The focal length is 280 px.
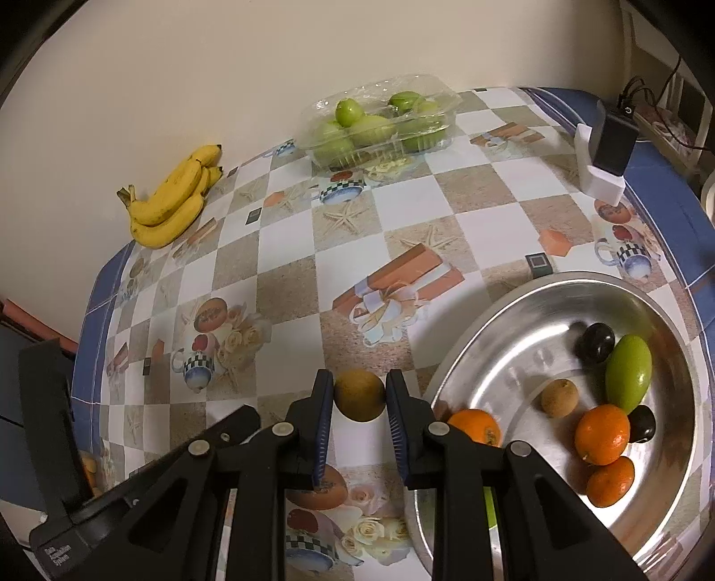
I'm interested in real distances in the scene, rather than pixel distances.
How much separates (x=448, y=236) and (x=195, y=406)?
285 mm

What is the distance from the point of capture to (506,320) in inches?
5.92

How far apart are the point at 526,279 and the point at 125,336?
518 mm

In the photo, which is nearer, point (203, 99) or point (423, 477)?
point (423, 477)

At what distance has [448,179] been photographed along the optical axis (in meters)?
0.24

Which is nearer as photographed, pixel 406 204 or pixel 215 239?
pixel 406 204

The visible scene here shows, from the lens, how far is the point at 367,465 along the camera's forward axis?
164 millimetres

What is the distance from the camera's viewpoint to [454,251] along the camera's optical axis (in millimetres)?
206

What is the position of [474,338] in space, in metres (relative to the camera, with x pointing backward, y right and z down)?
(-0.147, 0.068, 0.018)

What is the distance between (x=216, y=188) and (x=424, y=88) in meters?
0.36

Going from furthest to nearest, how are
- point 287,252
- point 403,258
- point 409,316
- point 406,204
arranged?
point 287,252 → point 406,204 → point 403,258 → point 409,316

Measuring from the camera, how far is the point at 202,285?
288mm

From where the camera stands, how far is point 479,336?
0.15m

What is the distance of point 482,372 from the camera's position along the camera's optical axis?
158 millimetres

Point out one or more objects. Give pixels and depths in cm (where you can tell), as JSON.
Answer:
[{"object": "brown kiwi", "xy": [359, 395], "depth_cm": 11.5}, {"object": "green mango", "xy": [628, 373]}, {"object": "steel bowl", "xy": [491, 352], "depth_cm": 15.6}, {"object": "white stand", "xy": [602, 185]}]

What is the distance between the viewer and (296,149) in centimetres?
35.1

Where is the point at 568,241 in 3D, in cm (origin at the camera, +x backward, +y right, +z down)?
(-17.6, 18.0, -5.6)

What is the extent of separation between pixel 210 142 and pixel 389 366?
0.44 metres
